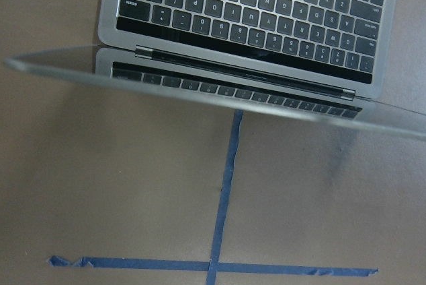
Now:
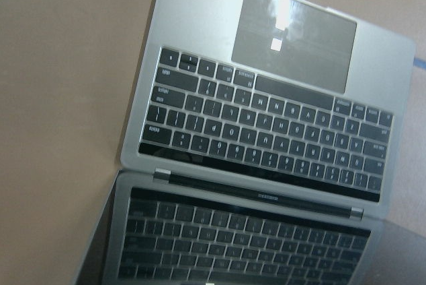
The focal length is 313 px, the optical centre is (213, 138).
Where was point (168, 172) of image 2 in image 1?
[150, 50]
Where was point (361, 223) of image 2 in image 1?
[353, 102]
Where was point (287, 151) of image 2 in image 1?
[274, 28]
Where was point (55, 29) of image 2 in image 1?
out of view
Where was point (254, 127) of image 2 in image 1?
[238, 2]
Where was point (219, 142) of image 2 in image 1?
[202, 18]
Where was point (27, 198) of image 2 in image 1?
[5, 79]
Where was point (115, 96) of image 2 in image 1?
out of view
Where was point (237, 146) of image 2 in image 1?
[221, 22]
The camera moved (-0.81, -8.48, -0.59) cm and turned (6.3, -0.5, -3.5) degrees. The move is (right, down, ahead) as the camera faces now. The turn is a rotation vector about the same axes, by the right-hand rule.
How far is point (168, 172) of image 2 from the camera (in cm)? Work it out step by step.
Same point in image 1: (150, 50)
Lens distortion: small
Corrected for the turn = (150, 50) rotated by (-6.3, 0.5, 3.5) degrees = (159, 83)
Disparity in y = 83 − 172 = -89 px
Pixels from centre = 83 − 138 = -55 px
Depth = (focal length × move down − pixels from centre × move ahead) / disparity = (313 × (-8.48) − (-55) × (-0.59)) / (-89) = (-2654.24 − 32.45) / (-89) = -2686.69 / (-89) = 30.2 cm
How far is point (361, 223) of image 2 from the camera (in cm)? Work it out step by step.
Same point in image 1: (353, 102)
Lens distortion: small
Corrected for the turn = (353, 102) rotated by (-6.3, 0.5, 3.5) degrees = (356, 145)
Disparity in y = 145 − 223 = -78 px
Pixels from centre = 145 − 138 = 7 px
Depth = (focal length × move down − pixels from centre × move ahead) / disparity = (313 × (-8.48) − 7 × (-0.59)) / (-78) = (-2654.24 − (-4.13)) / (-78) = -2650.11 / (-78) = 34.0 cm
